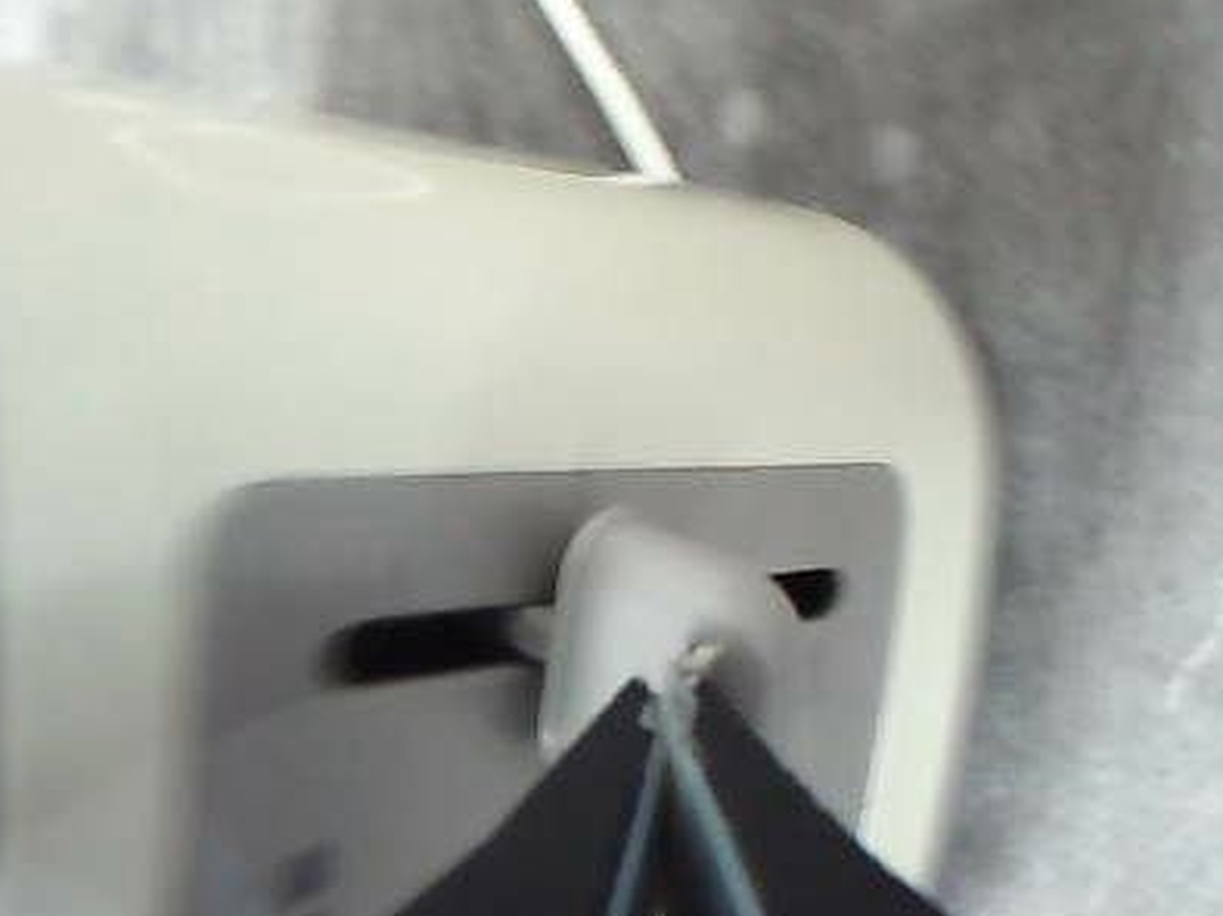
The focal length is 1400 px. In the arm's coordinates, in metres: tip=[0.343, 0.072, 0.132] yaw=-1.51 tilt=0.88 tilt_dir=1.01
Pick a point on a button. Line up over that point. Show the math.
Button: pixel (650, 603)
Going straight down, the gripper lands at: (785, 698)
Gap right in the image: about -0.008 m
Gap up in the image: about 0.010 m
Image right, in the arm's axes = (cos(yaw), sin(yaw)) = (cos(-1.51), sin(-1.51)) = (0.061, -0.998)
Image up, in the arm's axes = (-sin(yaw), cos(yaw)) = (0.998, 0.061)
Move = gap right * image right + gap up * image up = -0.008 * (0.061, -0.998) + 0.010 * (0.998, 0.061) = (0.009, 0.009) m
Target = tip + move = (0.343, 0.072) + (0.009, 0.009) = (0.352, 0.081) m
Distance to move = sqrt(0.009^2 + 0.009^2) = 0.013 m
Lined up already (within 0.02 m)? 0.013 < 0.02, so yes
